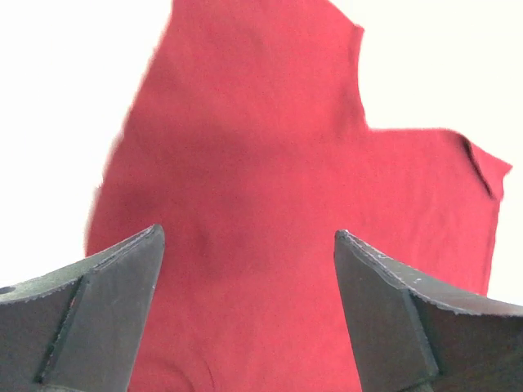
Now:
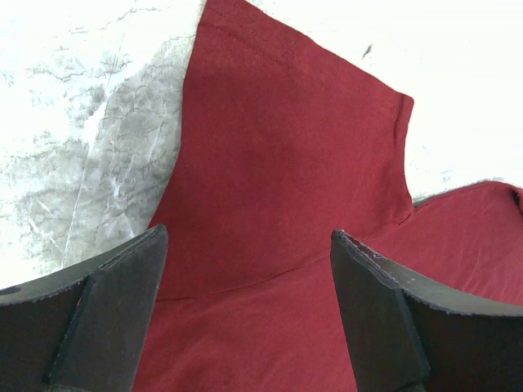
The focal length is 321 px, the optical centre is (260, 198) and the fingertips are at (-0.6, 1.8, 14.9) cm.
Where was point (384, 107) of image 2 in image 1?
[340, 31]
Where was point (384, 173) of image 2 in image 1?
[342, 92]
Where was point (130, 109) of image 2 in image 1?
out of view
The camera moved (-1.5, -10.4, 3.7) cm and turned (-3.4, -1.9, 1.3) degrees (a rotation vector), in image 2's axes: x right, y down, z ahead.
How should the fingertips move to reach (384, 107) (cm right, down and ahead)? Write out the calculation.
Same point in image 1: (340, 31)
Lens distortion: small
Without the rotation = (340, 31) rotated by (3.4, 1.9, -1.3) degrees = (350, 2)
Shift in y = 2 - 107 = -105 px
Pixels from centre = 2 - 198 = -196 px
Depth = (focal length * move down - pixels from centre * move ahead) / shift = (321 * (-10.4) - (-196) * 3.7) / (-105) = (-3338.4 - (-725.2)) / (-105) = -2613.2 / (-105) = 24.9 cm
Right of the camera = (x - centre x) * depth / focal length = (384 - 260) * 24.9 / 321 = 9.6 cm
Down from the camera = (y - centre y) * depth / focal length = (107 - 198) * 24.9 / 321 = -7.1 cm
Offset = (right, down, depth) - fingertips = (9.6, -7.1, 24.9) - (-0.6, 1.8, 14.9) = (10.2, -8.9, 10.0) cm
Would closing now pinch that exact spot? no
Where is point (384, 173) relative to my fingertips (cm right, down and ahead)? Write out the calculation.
Same point in image 1: (342, 92)
Lens distortion: small
Without the rotation = (342, 92) rotated by (3.4, 1.9, -1.3) degrees = (353, 67)
Shift in y = 67 - 173 = -106 px
Pixels from centre = 67 - 198 = -131 px
Depth = (focal length * move down - pixels from centre * move ahead) / shift = (321 * (-10.4) - (-131) * 3.7) / (-106) = (-3338.4 - (-484.7)) / (-106) = -2853.7 / (-106) = 26.9 cm
Right of the camera = (x - centre x) * depth / focal length = (384 - 260) * 26.9 / 321 = 10.4 cm
Down from the camera = (y - centre y) * depth / focal length = (173 - 198) * 26.9 / 321 = -2.1 cm
Offset = (right, down, depth) - fingertips = (10.4, -2.1, 26.9) - (-0.6, 1.8, 14.9) = (11.0, -3.9, 12.0) cm
Would closing now pinch that exact spot? no
